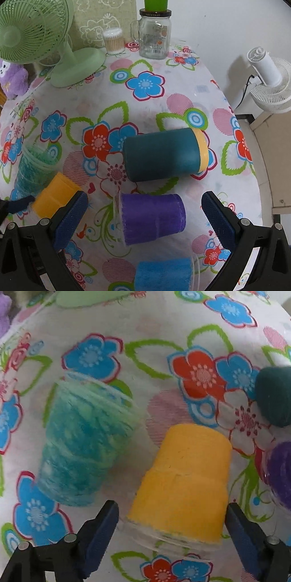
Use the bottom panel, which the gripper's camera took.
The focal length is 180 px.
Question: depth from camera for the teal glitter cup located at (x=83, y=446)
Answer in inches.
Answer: About 3.6 inches.

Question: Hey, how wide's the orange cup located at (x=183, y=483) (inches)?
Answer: Something like 2.2 inches.

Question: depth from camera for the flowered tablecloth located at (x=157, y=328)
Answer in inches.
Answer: Maybe 6.7 inches.

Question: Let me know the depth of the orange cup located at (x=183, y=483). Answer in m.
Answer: That's 0.097 meters.

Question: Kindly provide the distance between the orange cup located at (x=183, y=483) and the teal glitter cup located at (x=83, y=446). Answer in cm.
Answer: I get 6.2 centimeters.

